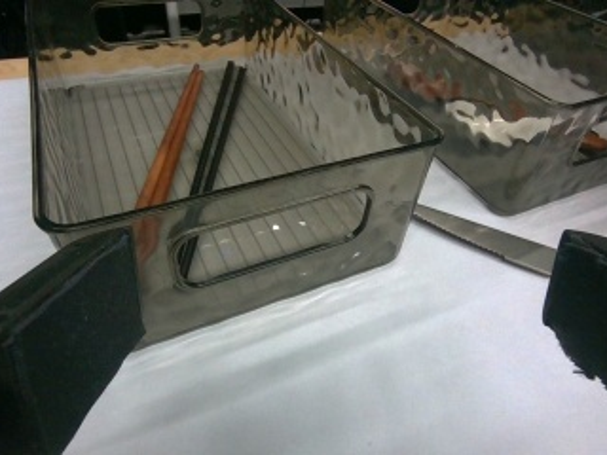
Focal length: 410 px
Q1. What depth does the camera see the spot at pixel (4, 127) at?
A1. 0.29 m.

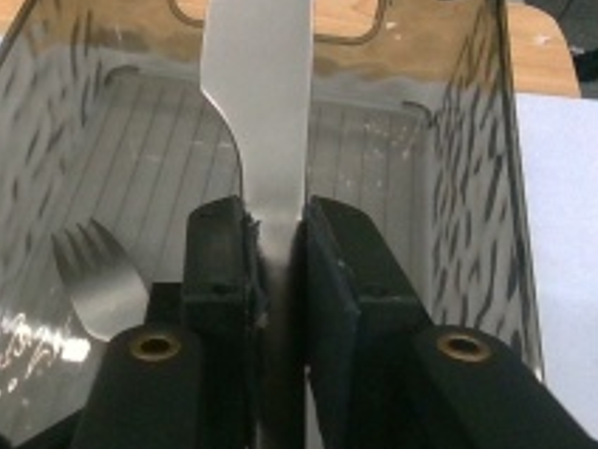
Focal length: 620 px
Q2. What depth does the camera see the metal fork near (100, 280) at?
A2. 0.21 m.

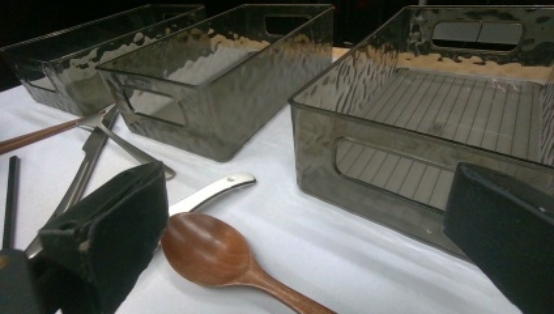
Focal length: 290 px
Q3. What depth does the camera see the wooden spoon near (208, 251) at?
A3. 0.17 m.

